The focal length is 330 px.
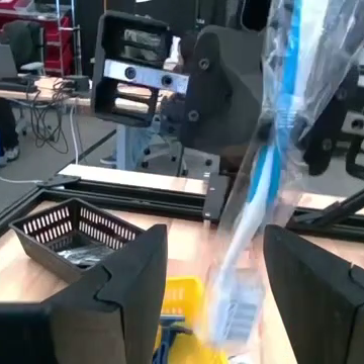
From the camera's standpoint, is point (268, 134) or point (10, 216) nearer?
point (268, 134)

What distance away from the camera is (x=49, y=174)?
2738mm

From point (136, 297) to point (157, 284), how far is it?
0.021 m

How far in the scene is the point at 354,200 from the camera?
53.2 cm

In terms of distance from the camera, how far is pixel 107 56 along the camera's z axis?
0.174 metres

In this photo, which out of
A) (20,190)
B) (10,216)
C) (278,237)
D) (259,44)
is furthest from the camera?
(20,190)

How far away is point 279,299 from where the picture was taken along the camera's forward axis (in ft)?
0.301

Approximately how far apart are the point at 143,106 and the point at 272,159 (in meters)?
0.111

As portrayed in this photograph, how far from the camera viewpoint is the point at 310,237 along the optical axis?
22.06 inches

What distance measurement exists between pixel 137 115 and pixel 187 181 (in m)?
0.529

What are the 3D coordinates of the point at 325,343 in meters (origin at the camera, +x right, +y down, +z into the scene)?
(0.031, 0.034, 0.068)

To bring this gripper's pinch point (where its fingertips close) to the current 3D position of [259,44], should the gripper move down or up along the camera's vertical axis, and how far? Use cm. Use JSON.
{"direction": "up", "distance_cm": 8.4}

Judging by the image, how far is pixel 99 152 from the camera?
3.119 m

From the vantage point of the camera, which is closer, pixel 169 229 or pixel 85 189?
pixel 169 229

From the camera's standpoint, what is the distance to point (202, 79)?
15.8cm

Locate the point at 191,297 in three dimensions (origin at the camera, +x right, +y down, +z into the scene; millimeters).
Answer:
(11, 127, 357)

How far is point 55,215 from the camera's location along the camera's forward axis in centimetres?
49.6

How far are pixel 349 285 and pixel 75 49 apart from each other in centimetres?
468.3

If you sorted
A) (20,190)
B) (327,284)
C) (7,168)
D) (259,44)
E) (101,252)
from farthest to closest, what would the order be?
(7,168), (20,190), (101,252), (259,44), (327,284)

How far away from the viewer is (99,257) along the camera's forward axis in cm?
46.2

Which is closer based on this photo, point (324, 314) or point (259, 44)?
point (324, 314)

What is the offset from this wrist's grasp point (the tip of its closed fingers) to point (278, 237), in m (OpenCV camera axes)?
(0.016, -0.004, -0.016)

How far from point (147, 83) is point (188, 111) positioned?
1.22 inches

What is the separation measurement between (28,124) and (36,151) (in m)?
0.372

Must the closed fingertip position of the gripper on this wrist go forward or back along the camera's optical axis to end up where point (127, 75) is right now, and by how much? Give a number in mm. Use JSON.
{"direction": "forward", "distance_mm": 66}

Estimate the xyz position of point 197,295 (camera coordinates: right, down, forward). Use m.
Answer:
(0.017, 0.122, 0.349)

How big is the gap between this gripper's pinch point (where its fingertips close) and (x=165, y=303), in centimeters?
27.8
